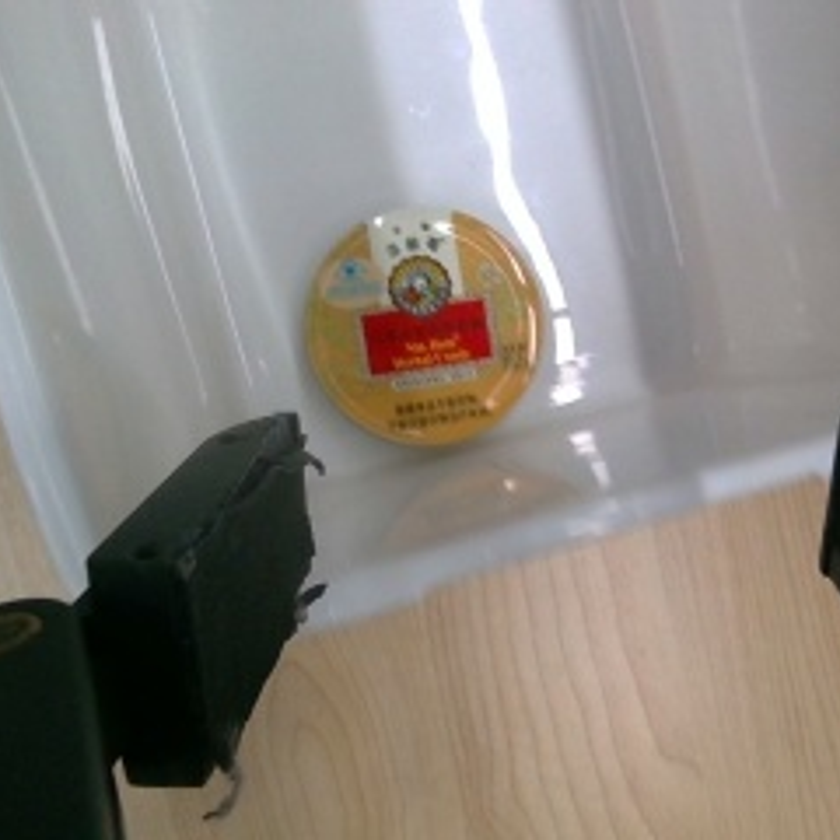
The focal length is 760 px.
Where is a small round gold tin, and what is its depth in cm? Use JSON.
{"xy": [432, 327], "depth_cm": 23.1}
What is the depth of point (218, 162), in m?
0.233
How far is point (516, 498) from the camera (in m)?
0.251
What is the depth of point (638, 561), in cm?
26.1
